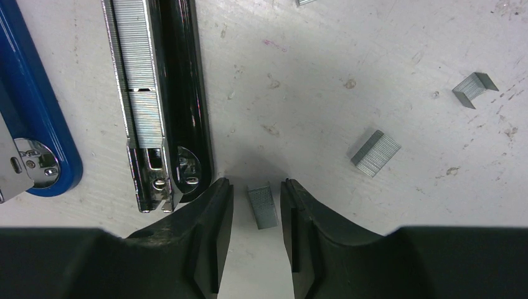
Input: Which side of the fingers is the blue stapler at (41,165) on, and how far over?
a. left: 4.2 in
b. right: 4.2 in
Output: a. left: 4.2 in
